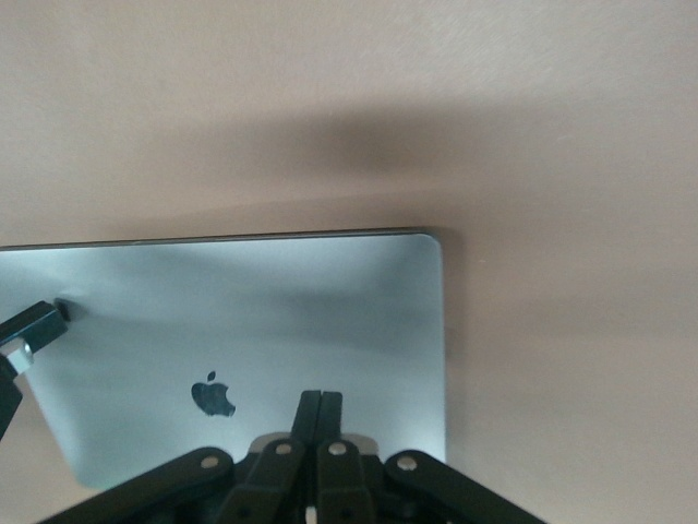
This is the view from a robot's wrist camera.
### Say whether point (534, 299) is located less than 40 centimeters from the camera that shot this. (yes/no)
Yes.

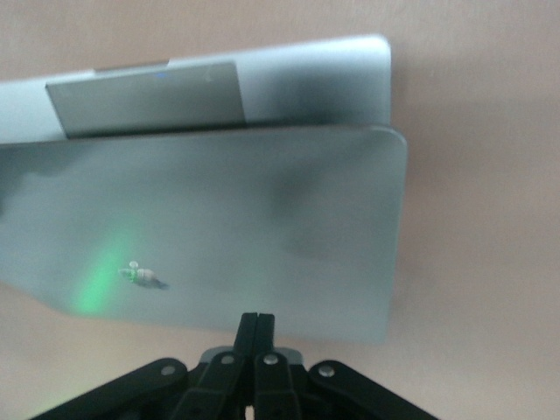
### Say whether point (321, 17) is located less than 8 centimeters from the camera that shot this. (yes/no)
No.

